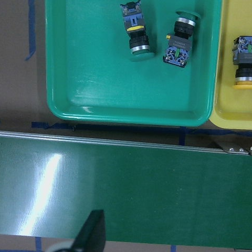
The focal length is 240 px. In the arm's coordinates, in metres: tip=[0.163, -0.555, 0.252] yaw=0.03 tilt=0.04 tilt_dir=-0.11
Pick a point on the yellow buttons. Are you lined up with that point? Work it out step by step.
Yellow buttons: pixel (246, 58)
Spot straight below the gripper: (163, 152)
Error right in the picture ~ 0.129 m
Error up in the picture ~ 0.130 m
Picture right, in the arm's axes = (cos(yaw), sin(yaw)) = (cos(0.03), sin(0.03)) = (1.000, 0.030)
Picture up, in the arm's axes = (-sin(yaw), cos(yaw)) = (-0.030, 1.000)
Move = error right * picture right + error up * picture up = 0.129 * (1.000, 0.030) + 0.130 * (-0.030, 1.000) = (0.125, 0.134) m
Target = tip + move = (0.163, -0.555) + (0.125, 0.134) = (0.288, -0.421) m
Distance to move = sqrt(0.125**2 + 0.134**2) = 0.183 m
Lined up (within 0.02 m)? 0.183 >= 0.02, so no
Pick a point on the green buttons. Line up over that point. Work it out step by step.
Green buttons: pixel (134, 31)
Spot straight below the gripper: (163, 152)
Error right in the picture ~ -0.035 m
Error up in the picture ~ 0.169 m
Picture right, in the arm's axes = (cos(yaw), sin(yaw)) = (cos(0.03), sin(0.03)) = (1.000, 0.030)
Picture up, in the arm's axes = (-sin(yaw), cos(yaw)) = (-0.030, 1.000)
Move = error right * picture right + error up * picture up = -0.035 * (1.000, 0.030) + 0.169 * (-0.030, 1.000) = (-0.040, 0.168) m
Target = tip + move = (0.163, -0.555) + (-0.040, 0.168) = (0.123, -0.387) m
Distance to move = sqrt((-0.040)**2 + 0.168**2) = 0.173 m
Already lined up (within 0.02 m)? 0.173 >= 0.02, so no
